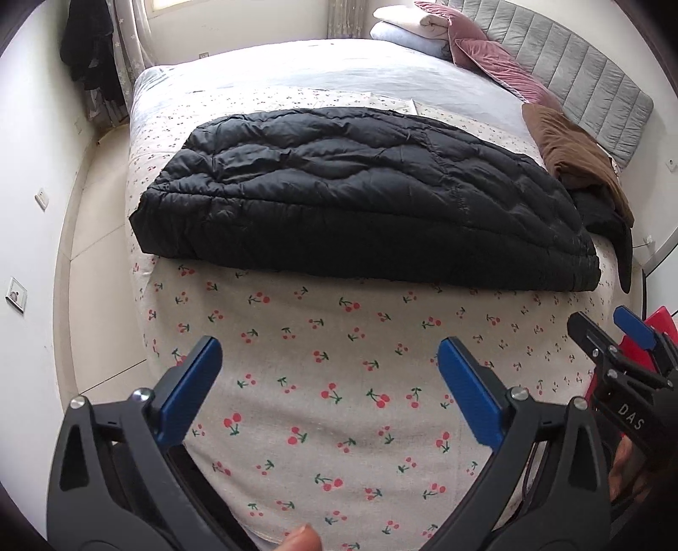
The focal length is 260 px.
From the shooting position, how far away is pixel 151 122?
1.382 ft

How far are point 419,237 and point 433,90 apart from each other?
77.0 centimetres

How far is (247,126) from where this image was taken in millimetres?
265

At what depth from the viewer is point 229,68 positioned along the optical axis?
2.035 ft

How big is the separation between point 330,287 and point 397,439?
148mm

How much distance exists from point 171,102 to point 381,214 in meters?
0.658

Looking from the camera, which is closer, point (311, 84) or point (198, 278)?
point (198, 278)

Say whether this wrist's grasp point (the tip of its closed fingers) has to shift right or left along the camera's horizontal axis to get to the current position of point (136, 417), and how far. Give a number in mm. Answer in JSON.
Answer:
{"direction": "left", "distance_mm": 56}

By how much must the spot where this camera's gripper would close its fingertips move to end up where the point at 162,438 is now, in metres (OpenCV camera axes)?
(-0.050, 0.015, -0.077)

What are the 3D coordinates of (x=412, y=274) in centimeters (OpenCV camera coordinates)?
(7.6, 0.4, 23.6)

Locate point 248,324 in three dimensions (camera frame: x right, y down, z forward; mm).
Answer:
(-71, 47, 216)

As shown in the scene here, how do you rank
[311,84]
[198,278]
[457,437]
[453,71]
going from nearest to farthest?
1. [457,437]
2. [198,278]
3. [311,84]
4. [453,71]

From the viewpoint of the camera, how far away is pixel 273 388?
18.8cm

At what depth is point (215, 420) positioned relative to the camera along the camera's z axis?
16.8cm

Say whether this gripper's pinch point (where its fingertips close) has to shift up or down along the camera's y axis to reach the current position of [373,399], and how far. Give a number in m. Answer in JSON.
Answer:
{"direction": "down", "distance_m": 0.069}

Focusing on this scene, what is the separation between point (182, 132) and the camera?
15.18 inches

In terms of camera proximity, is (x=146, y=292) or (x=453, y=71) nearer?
(x=146, y=292)

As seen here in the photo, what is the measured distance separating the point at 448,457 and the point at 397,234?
0.651 feet

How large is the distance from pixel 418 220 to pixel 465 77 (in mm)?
1312

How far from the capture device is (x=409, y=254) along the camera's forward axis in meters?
0.221

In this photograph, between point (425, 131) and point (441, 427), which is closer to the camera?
point (441, 427)

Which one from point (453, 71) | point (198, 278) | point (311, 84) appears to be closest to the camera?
point (198, 278)

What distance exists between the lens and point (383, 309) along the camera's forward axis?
0.234 m

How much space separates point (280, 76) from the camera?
1.880 ft

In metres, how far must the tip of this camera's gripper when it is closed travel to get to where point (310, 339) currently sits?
0.088

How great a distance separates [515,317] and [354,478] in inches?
9.22

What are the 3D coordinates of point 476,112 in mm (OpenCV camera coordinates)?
(452, -490, 605)
